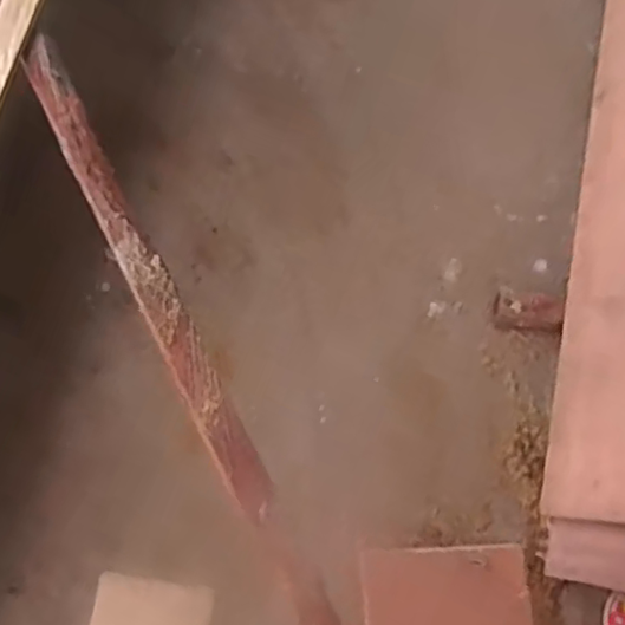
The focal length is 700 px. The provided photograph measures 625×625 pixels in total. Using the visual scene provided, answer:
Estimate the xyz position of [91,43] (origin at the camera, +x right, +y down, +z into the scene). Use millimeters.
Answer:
(-498, -595, 1532)

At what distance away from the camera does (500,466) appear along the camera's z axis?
1.466 m

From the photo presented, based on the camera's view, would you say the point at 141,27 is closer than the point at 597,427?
No

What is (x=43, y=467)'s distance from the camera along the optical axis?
142.2 cm

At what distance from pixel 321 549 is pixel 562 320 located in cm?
67.3

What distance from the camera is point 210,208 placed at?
5.148ft

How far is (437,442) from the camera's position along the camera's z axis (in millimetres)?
1457

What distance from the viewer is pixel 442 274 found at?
1.550 m

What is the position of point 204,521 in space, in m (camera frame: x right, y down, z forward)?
(-0.230, 0.441, 1.418)

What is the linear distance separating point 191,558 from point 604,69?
1342mm

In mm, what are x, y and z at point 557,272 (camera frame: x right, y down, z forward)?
(495, -77, 1564)

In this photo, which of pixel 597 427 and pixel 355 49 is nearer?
pixel 597 427

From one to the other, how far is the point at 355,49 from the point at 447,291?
0.605 metres

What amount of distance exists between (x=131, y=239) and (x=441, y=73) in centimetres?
98.2

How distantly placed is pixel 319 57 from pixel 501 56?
1.314ft

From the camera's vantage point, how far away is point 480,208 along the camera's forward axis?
159.7 centimetres

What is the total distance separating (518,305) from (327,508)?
0.568 meters

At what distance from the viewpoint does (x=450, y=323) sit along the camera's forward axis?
1.520 metres

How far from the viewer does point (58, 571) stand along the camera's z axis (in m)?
1.394

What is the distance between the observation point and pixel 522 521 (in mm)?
1436
